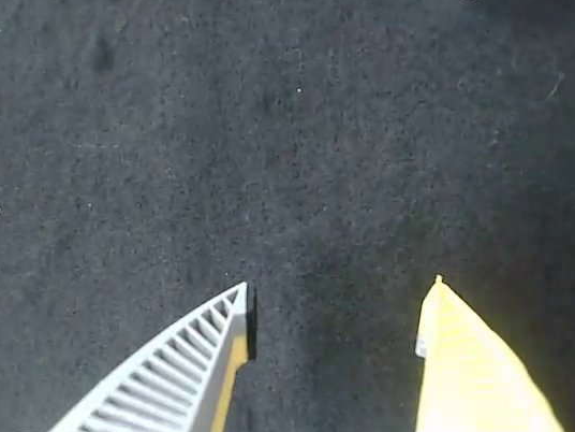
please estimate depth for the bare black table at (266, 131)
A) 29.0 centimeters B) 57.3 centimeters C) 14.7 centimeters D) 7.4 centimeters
C) 14.7 centimeters
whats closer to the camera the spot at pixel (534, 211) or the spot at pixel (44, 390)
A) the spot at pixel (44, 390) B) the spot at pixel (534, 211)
B) the spot at pixel (534, 211)
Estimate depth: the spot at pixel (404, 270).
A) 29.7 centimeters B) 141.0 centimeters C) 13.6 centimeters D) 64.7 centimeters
C) 13.6 centimeters
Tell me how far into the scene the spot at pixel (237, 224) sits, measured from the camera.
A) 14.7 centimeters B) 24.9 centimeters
A) 14.7 centimeters
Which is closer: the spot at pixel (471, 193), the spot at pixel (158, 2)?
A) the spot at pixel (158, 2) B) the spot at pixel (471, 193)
B) the spot at pixel (471, 193)
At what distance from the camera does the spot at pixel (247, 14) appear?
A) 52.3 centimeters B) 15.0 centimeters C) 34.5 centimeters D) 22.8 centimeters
B) 15.0 centimeters
